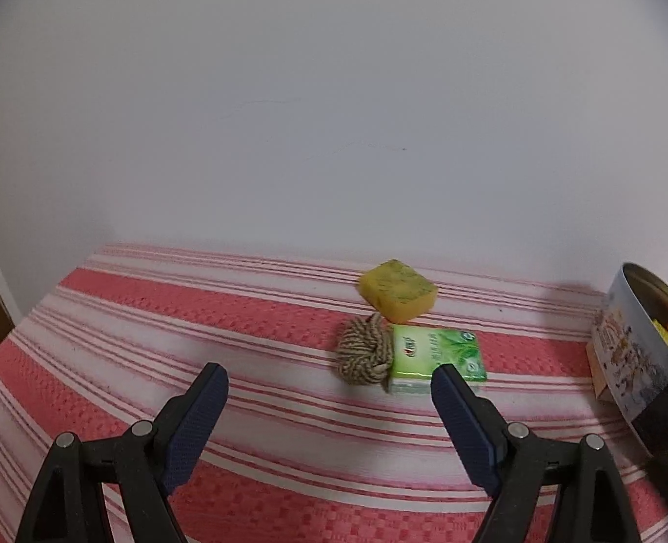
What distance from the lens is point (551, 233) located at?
0.315 m

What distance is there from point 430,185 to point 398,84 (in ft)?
0.391

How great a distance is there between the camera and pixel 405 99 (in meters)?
0.269

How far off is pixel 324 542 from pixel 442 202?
346mm

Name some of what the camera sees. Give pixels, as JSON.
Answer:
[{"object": "striped tablecloth", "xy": [179, 320]}, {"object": "green tissue pack", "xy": [442, 354]}, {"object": "yellow sponge", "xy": [397, 289]}, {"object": "rope knot", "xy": [364, 357]}]

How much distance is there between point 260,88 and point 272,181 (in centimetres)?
11.6

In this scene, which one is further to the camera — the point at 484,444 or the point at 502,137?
the point at 502,137

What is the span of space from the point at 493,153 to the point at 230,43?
320mm

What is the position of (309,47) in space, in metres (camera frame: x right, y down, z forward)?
(-0.023, -0.236, 0.248)

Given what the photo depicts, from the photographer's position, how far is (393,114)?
0.281 metres

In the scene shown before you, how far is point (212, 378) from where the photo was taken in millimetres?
97

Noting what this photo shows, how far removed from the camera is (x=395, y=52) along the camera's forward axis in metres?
0.239

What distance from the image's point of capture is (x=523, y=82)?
223 millimetres

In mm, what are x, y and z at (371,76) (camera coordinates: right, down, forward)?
(40, -202, 261)

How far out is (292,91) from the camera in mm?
280

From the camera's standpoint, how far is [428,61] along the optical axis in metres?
0.239

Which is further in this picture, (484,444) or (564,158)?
(564,158)
